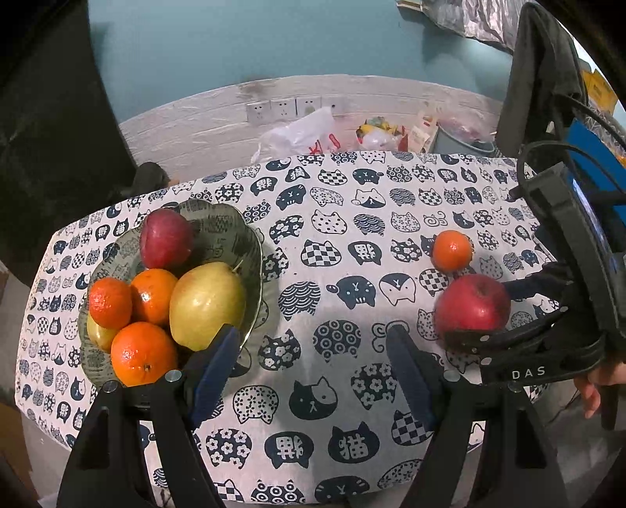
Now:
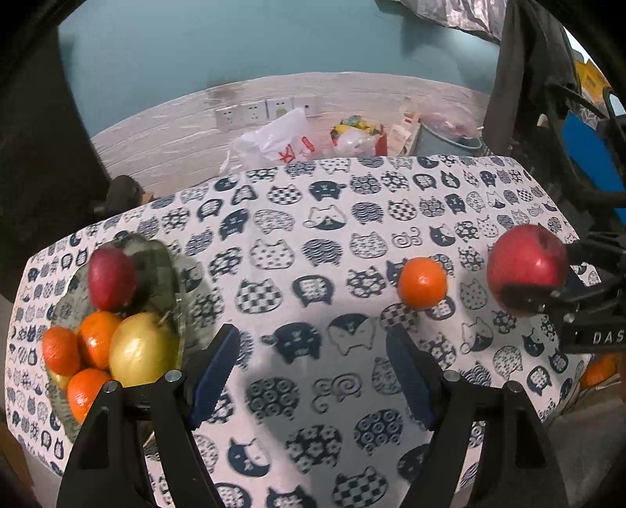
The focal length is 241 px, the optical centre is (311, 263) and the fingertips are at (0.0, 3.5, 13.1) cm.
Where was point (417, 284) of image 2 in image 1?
[449, 250]
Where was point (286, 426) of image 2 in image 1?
[351, 363]
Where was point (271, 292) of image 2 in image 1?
[331, 251]
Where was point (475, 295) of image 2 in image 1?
[492, 268]
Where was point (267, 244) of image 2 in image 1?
[323, 214]
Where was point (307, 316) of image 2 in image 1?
[362, 272]
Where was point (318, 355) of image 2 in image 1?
[374, 304]
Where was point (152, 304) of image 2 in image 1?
[215, 260]
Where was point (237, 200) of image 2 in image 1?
[292, 178]
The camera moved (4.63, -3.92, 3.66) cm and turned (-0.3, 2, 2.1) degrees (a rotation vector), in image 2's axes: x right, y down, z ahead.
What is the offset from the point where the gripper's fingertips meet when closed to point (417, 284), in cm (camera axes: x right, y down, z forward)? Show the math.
Same point in image 1: (449, 250)
Lens distortion: too large to triangulate
Estimated depth ~ 19.0 cm
Right of the camera ~ 9.0 cm
Down from the camera ~ 1.8 cm
Offset = (right, down, depth) - fingertips = (9.0, 1.8, 19.0) - (0.0, 3.5, 13.1) = (9.0, -1.7, 5.9) cm
If I closed now, would that point be between the fingertips? no
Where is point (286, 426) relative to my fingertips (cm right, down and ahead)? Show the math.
Same point in image 1: (351, 363)
Lens distortion: too large to triangulate
Estimated depth ~ 14.3 cm
Right of the camera ~ -1.8 cm
Down from the camera ~ 11.7 cm
Offset = (right, down, depth) - fingertips = (-1.8, 11.7, 14.3) - (0.0, 3.5, 13.1) = (-1.8, 8.2, 1.2) cm
If I closed now, would that point be between the fingertips? no
